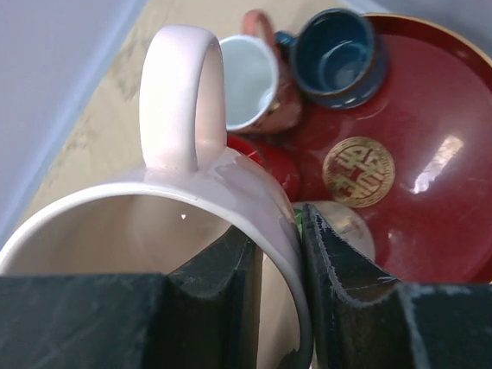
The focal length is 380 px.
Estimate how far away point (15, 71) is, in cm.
47.2
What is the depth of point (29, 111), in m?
0.521
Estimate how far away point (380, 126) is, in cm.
37.1
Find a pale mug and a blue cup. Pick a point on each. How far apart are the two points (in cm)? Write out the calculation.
Pale mug: at (173, 187), depth ≈ 9.7 cm
Blue cup: at (337, 57), depth ≈ 38.2 cm
Gap across the image ≈ 14.2 cm
Depth gap = 38.2 − 9.7 = 28.5 cm
Straight-line distance = √(gap across the image² + depth gap²) = √(14.2² + 28.5²) = 31.8 cm
